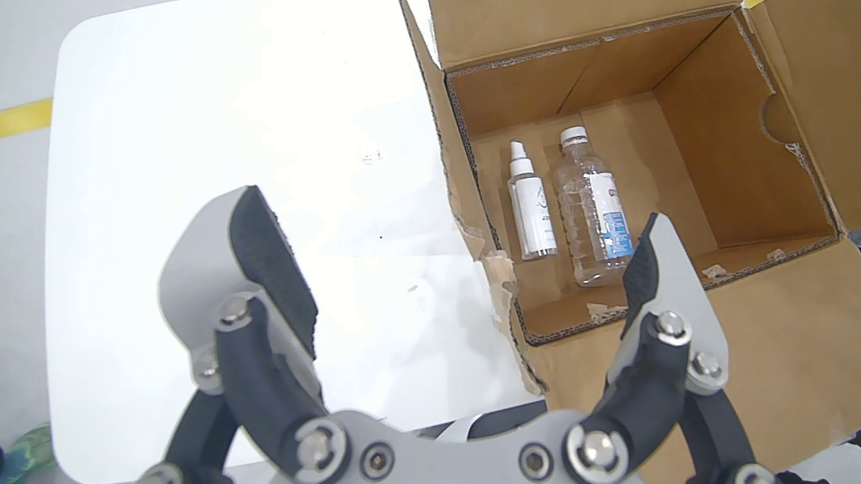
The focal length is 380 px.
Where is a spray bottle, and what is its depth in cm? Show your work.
Location: (530, 213)
Endpoints: (517, 140), (540, 256)
Apparent size = √((540 − 517)² + (256 − 140)²) = 118 px
True size ≈ 13.7 cm
Depth = focal length × true size / apparent size = 380 × 13.7 / 118 = 44.1 cm
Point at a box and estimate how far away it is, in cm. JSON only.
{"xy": [758, 329], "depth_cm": 26.6}
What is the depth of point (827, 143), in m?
0.310
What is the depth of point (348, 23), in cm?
50.2
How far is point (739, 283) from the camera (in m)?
0.288
